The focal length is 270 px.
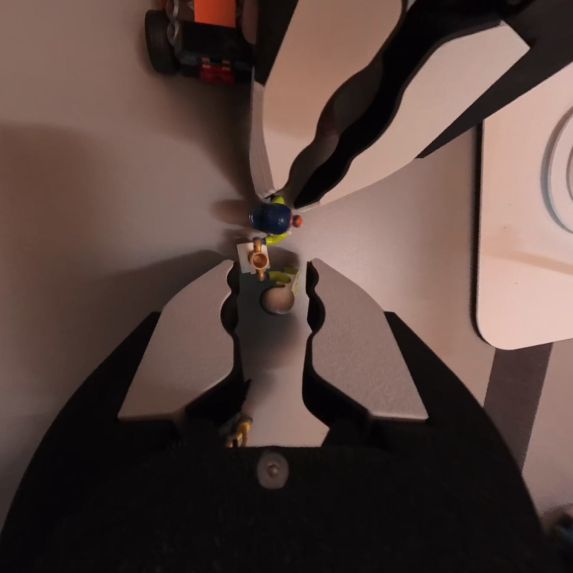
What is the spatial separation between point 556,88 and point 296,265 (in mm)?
183

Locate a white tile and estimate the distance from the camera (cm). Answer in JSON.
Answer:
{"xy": [245, 255], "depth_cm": 13.3}

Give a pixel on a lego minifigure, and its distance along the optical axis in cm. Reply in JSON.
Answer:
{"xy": [269, 218], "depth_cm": 11.1}

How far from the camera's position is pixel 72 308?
136 millimetres

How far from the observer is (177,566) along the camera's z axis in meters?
0.039

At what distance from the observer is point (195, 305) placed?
0.095 meters

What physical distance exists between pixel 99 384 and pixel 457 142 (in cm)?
20.7

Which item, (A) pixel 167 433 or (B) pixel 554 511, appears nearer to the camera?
(A) pixel 167 433

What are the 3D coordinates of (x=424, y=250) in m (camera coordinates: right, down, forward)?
(0.084, -0.023, 0.171)

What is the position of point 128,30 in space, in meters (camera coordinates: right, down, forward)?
(-0.073, -0.118, 0.119)

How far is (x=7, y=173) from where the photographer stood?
119 mm

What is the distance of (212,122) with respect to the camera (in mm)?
133

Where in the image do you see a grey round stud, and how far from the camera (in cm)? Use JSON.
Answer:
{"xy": [278, 302], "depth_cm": 11.6}

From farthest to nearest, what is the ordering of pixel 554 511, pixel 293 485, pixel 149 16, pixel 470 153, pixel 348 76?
pixel 554 511
pixel 470 153
pixel 149 16
pixel 348 76
pixel 293 485

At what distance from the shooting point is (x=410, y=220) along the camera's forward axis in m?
0.166

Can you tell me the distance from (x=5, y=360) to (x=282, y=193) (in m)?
0.170

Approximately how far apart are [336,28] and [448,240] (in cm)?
14.1

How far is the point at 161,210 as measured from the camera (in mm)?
136

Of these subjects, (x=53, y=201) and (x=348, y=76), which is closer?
(x=348, y=76)

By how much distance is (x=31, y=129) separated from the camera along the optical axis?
11.8 cm
